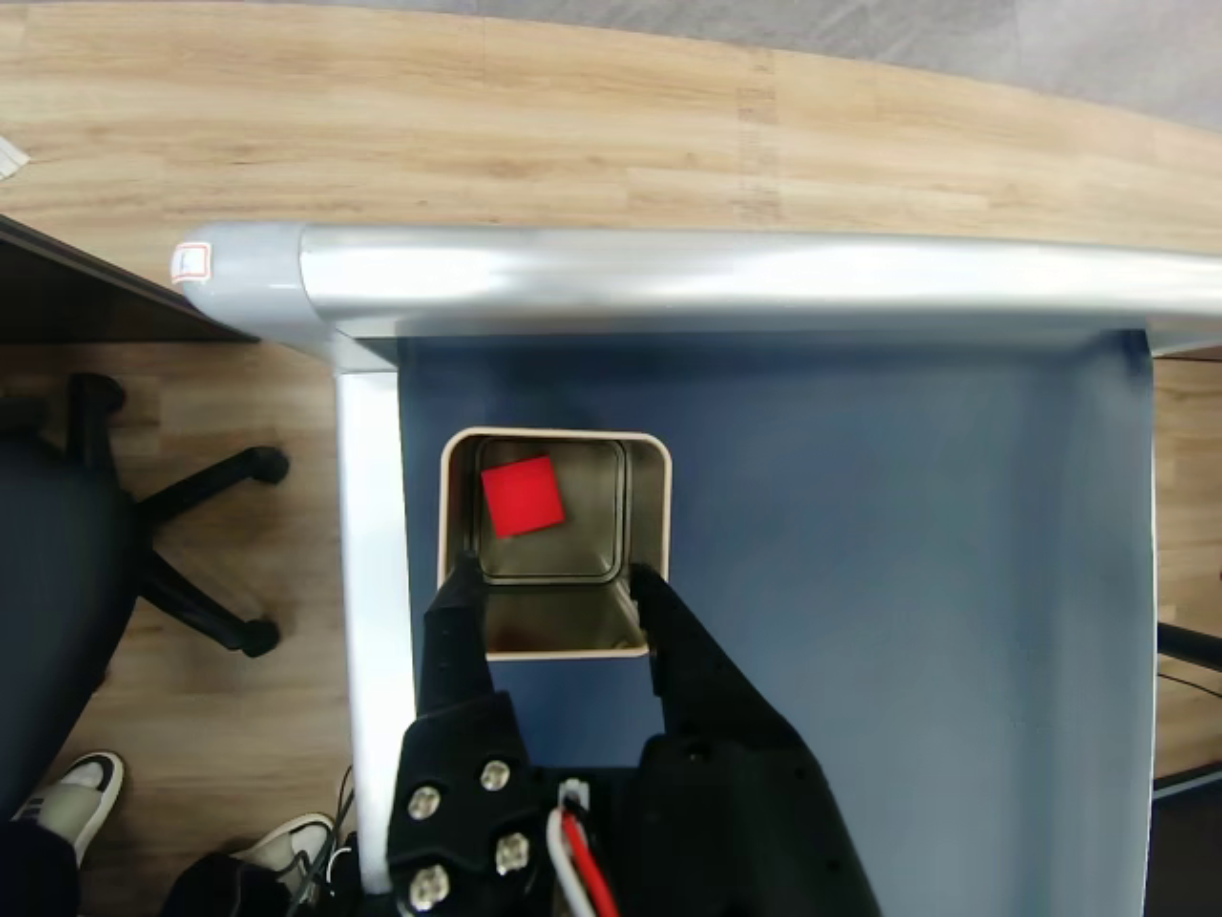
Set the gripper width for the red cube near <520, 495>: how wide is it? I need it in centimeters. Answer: Something like 3.4 cm.
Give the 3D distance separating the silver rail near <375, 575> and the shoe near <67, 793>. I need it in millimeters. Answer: ~989 mm
